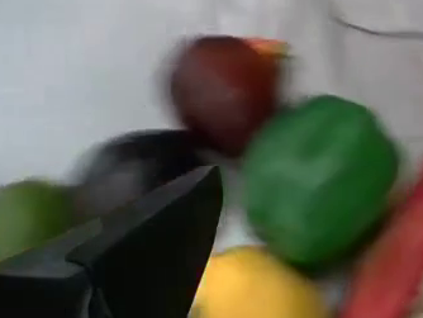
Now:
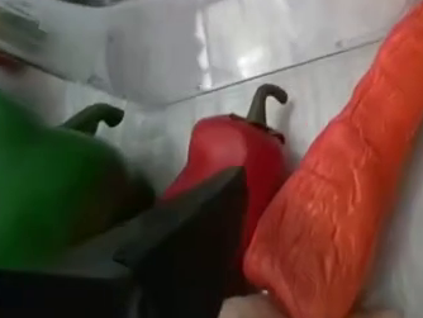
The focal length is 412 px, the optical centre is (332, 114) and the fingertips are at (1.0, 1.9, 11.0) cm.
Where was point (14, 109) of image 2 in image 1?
[371, 123]
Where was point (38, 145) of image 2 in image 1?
[380, 147]
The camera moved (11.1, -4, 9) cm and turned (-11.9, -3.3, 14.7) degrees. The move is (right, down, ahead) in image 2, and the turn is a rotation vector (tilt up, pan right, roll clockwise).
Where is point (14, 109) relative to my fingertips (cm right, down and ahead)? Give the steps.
In image 1: (371, 123)
Lens distortion: small
Corrected for the turn = (371, 123) rotated by (11.9, 3.3, -14.7) degrees = (386, 24)
Shift in x = 386 - 14 = 372 px
Pixels from centre = 386 - 332 = 54 px
Depth = (focal length * move right - pixels from centre * move ahead) / shift = (412 * 11.1 - 54 * 9) / 372 = (4573.2 - 486) / 372 = 4087.2 / 372 = 11.0 cm
Right of the camera = (x - centre x) * depth / focal length = (14 - 332) * 11.0 / 412 = -8.5 cm
Down from the camera = (y - centre y) * depth / focal length = (109 - 114) * 11.0 / 412 = -0.1 cm
From the fingertips = (right, down, depth) - fingertips = (-8.5, -0.1, 11.0) - (1.0, 1.9, 11.0) = (-9.5, -2.0, 0.0) cm
Would closing now pinch that exact spot? no
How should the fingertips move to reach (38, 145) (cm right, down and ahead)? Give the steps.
In image 1: (380, 147)
Lens distortion: small
Corrected for the turn = (380, 147) rotated by (11.9, 3.3, -14.7) degrees = (400, 45)
Shift in x = 400 - 38 = 362 px
Pixels from centre = 400 - 332 = 68 px
Depth = (focal length * move right - pixels from centre * move ahead) / shift = (412 * 11.1 - 68 * 9) / 362 = (4573.2 - 612) / 362 = 3961.2 / 362 = 10.9 cm
Right of the camera = (x - centre x) * depth / focal length = (38 - 332) * 10.9 / 412 = -7.8 cm
Down from the camera = (y - centre y) * depth / focal length = (145 - 114) * 10.9 / 412 = 0.8 cm
From the fingertips = (right, down, depth) - fingertips = (-7.8, 0.8, 10.9) - (1.0, 1.9, 11.0) = (-8.8, -1.1, -0.1) cm
Would closing now pinch that exact spot? no
